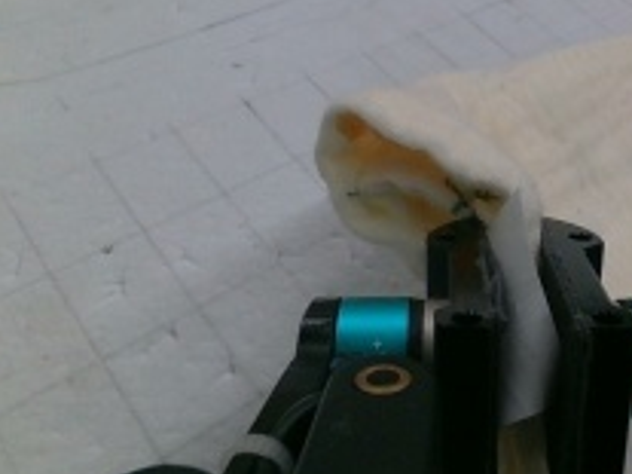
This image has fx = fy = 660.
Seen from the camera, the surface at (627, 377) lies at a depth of 0.07 m.
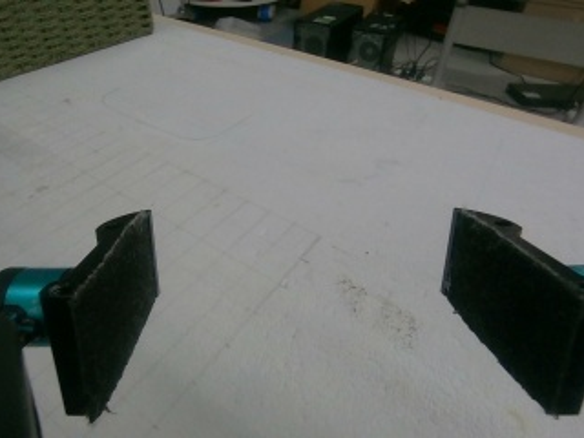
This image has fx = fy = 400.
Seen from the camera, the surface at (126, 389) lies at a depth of 0.17 m.
